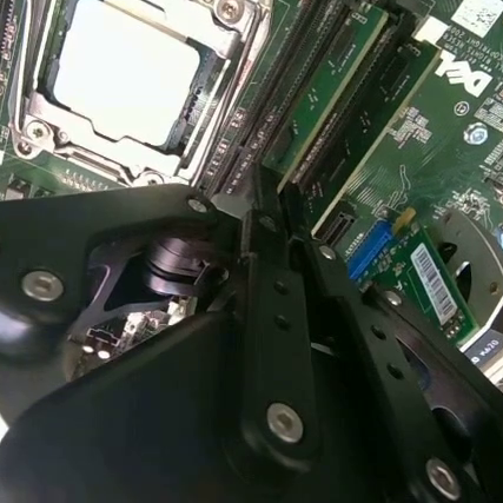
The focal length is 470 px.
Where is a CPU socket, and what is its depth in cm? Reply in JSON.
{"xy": [145, 44], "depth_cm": 15.3}
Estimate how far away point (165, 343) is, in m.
0.08
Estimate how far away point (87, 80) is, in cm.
16.1
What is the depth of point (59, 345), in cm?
7.3
